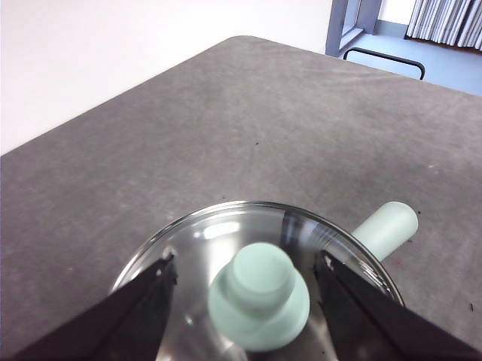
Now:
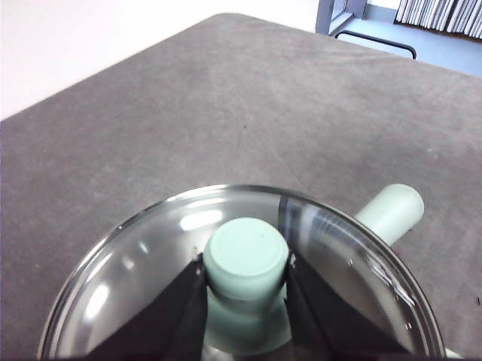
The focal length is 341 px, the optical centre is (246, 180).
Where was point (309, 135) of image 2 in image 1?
[316, 152]
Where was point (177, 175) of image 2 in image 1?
[194, 188]
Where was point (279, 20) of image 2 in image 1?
[290, 40]
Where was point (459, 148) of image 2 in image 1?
[459, 165]
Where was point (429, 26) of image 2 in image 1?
[440, 41]
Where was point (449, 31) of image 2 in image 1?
[459, 45]
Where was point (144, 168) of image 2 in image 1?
[165, 181]
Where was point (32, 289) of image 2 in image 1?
[66, 289]
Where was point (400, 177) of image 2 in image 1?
[401, 191]
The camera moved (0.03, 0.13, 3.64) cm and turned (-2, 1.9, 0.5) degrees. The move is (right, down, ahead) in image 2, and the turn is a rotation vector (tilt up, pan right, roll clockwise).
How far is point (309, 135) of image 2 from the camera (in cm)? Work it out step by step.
Match in image 1: (316, 152)
Lens distortion: small
With the camera's turn undone = (316, 152) rotated by (2, -1.9, -0.5) degrees = (304, 140)
Parallax in x = 304 - 309 = -5 px, too small to triangulate
Depth by eye ~ 47.7 cm
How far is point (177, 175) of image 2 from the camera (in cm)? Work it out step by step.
Match in image 1: (194, 188)
Lens distortion: small
With the camera's turn undone = (194, 188) rotated by (2, -1.9, -0.5) degrees = (182, 177)
Parallax in x = 182 - 177 = 5 px, too small to triangulate
Depth by eye ~ 41.1 cm
